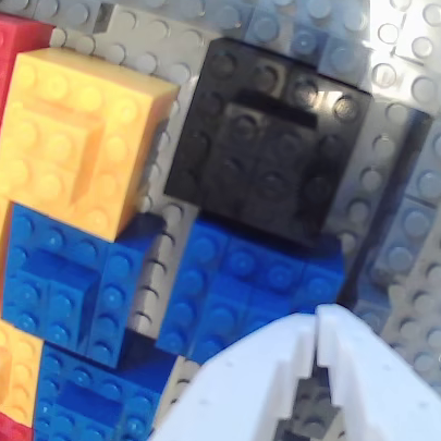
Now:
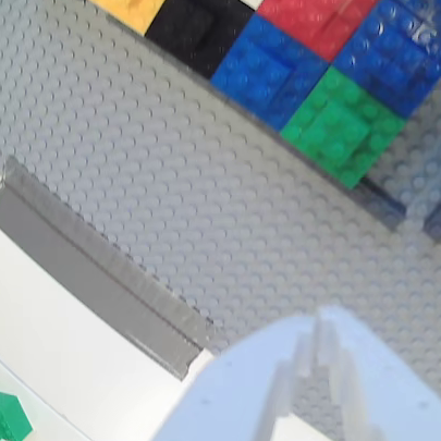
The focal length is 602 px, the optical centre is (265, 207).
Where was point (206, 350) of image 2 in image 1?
out of view
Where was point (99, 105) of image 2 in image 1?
out of view
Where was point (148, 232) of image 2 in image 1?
out of view
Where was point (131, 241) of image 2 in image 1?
out of view
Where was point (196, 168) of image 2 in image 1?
out of view
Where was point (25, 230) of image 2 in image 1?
out of view
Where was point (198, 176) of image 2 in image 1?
out of view
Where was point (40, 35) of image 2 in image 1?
out of view
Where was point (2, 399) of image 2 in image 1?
out of view
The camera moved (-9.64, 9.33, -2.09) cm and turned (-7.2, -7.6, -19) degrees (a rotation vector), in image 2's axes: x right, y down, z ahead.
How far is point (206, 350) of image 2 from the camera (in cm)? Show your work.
Match in image 1: out of view, so can't triangulate
Depth: about 28.5 cm
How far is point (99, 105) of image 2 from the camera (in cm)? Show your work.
Match in image 1: out of view, so can't triangulate
Depth: about 25.4 cm
